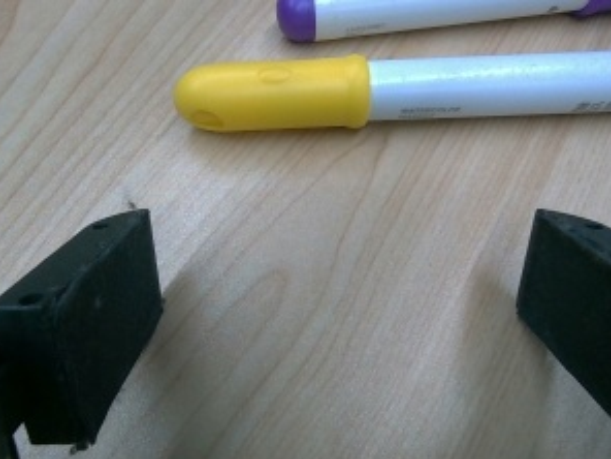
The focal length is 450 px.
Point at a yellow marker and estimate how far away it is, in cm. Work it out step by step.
Position in the image: (345, 92)
Edge pixels: (445, 59), (446, 117)
Size in the image = √((446 − 445)² + (117 − 59)²) = 58 px
Real size ≈ 1.4 cm
Distance from the camera = focal length × real size ÷ size in the image = 450 × 1.4 ÷ 58 = 10.9 cm
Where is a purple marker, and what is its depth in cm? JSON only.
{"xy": [312, 19], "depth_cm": 12.1}
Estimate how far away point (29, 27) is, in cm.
13.4
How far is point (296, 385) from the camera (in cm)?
9.2
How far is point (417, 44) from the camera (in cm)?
13.2
